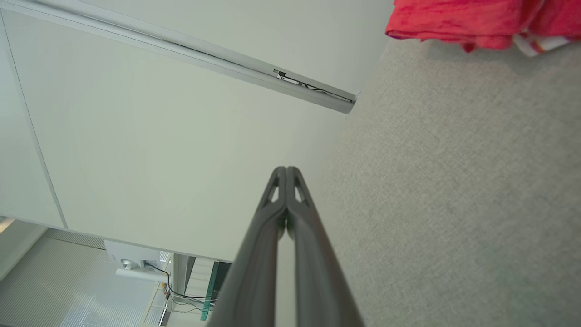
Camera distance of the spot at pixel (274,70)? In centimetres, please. Maybe 64.4cm.
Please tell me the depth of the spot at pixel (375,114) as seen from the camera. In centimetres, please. Estimated at 30.4cm.
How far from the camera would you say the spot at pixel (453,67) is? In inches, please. Around 7.6in.
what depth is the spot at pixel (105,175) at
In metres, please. The spot at pixel (105,175) sits about 0.873m away.
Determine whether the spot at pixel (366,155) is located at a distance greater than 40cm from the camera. nope
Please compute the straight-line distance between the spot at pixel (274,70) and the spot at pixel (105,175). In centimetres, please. About 79.5cm apart.
